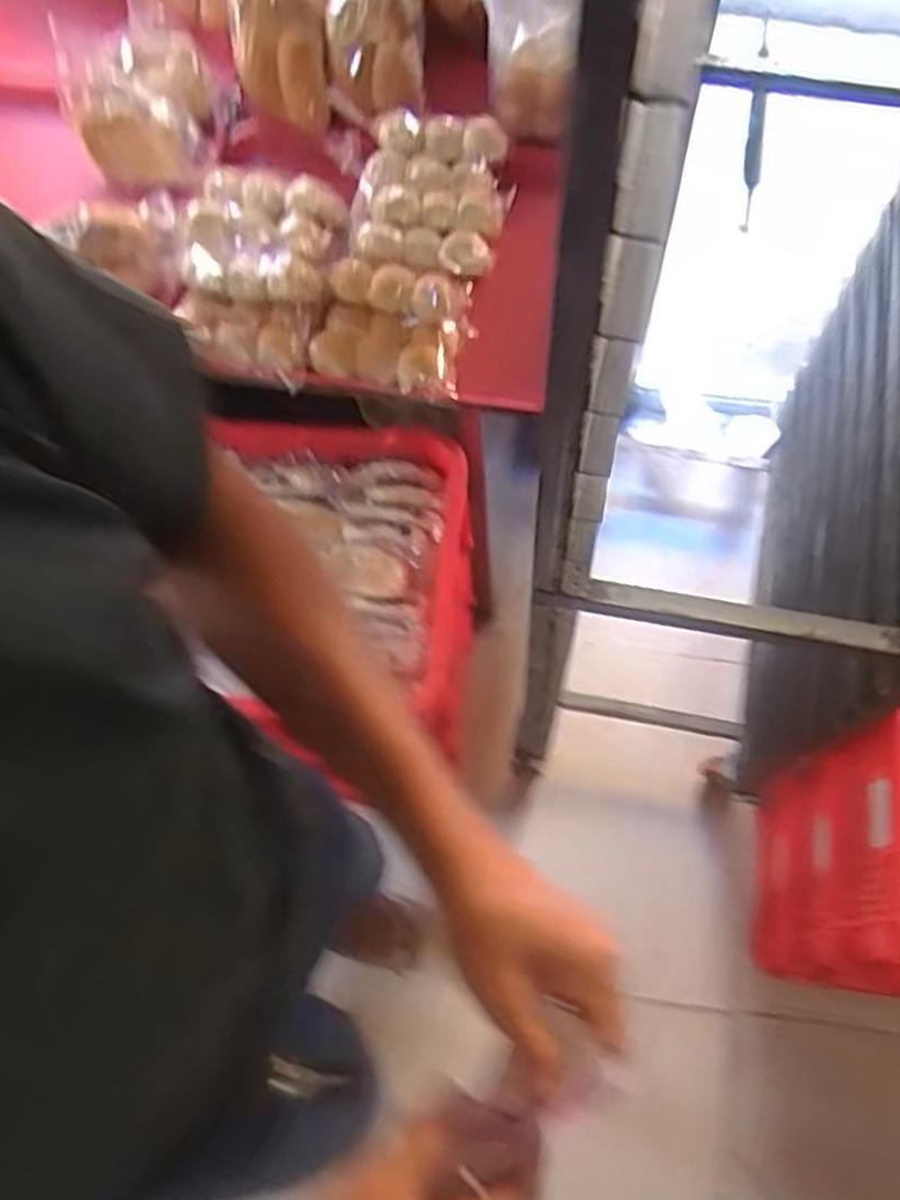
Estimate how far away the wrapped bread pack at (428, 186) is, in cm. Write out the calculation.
Edges: (457, 116), (458, 279)
Physical size ≈ 15.3 cm
Apparent size = √((458 - 457)² + (279 - 116)²) = 163 px
Focal length ≈ 800 px
Distance from the camera = focal length · physical size / apparent size = 800 · 15.3 / 163 = 75.1 cm
